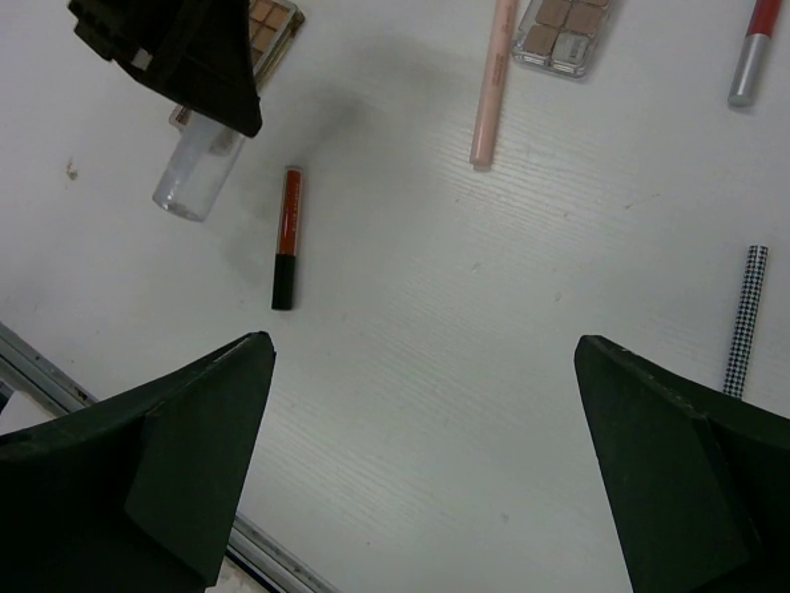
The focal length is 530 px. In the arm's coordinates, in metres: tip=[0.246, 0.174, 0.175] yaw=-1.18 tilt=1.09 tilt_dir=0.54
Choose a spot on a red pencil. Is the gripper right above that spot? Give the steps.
Red pencil: pixel (754, 48)
Going straight down, the gripper lands at: (504, 367)
Offset right in the image ≈ 0.152 m
Offset up in the image ≈ 0.177 m
Image right, in the arm's axes = (cos(yaw), sin(yaw)) = (cos(-1.18), sin(-1.18)) = (0.381, -0.925)
Image up, in the arm's axes = (-sin(yaw), cos(yaw)) = (0.925, 0.381)
Move = offset right * image right + offset up * image up = 0.152 * (0.381, -0.925) + 0.177 * (0.925, 0.381) = (0.222, -0.073) m
Target = tip + move = (0.246, 0.174) + (0.222, -0.073) = (0.468, 0.101) m
Distance to move = sqrt(0.222^2 + (-0.073)^2) = 0.234 m
Lined up (within 0.02 m)? 0.234 >= 0.02, so no
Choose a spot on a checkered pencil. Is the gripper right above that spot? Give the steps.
Checkered pencil: pixel (758, 254)
Going straight down, the gripper lands at: (504, 367)
Offset right in the image ≈ 0.141 m
Offset up in the image ≈ 0.058 m
Image right, in the arm's axes = (cos(yaw), sin(yaw)) = (cos(-1.18), sin(-1.18)) = (0.381, -0.925)
Image up, in the arm's axes = (-sin(yaw), cos(yaw)) = (0.925, 0.381)
Move = offset right * image right + offset up * image up = 0.141 * (0.381, -0.925) + 0.058 * (0.925, 0.381) = (0.107, -0.108) m
Target = tip + move = (0.246, 0.174) + (0.107, -0.108) = (0.353, 0.066) m
Distance to move = sqrt(0.107^2 + (-0.108)^2) = 0.152 m
Lined up (within 0.02 m)? 0.152 >= 0.02, so no
